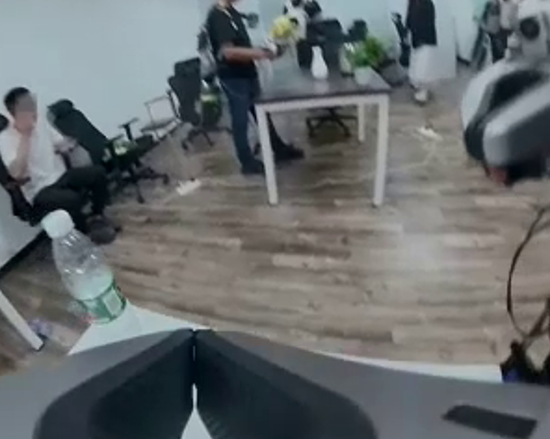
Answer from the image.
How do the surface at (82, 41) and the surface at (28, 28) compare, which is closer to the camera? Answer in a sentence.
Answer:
Between the surface at (28, 28) and the surface at (82, 41), the nearer to the camera turns out to be the surface at (28, 28).
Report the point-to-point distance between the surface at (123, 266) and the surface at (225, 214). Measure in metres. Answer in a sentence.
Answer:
Measured in 3D, the distance from the surface at (123, 266) to the surface at (225, 214) is 0.82 meters.
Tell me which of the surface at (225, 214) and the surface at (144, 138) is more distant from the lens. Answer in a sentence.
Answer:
As for the surface at (225, 214) and the surface at (144, 138), the farther away is the surface at (144, 138).
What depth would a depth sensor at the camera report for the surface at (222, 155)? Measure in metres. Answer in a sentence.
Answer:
The distance from the camera to the surface at (222, 155) is 2.96 meters.
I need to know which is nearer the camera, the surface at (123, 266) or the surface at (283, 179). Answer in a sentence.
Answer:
When the surface at (123, 266) and the surface at (283, 179) are compared by distance to the camera, the closer is the surface at (123, 266).
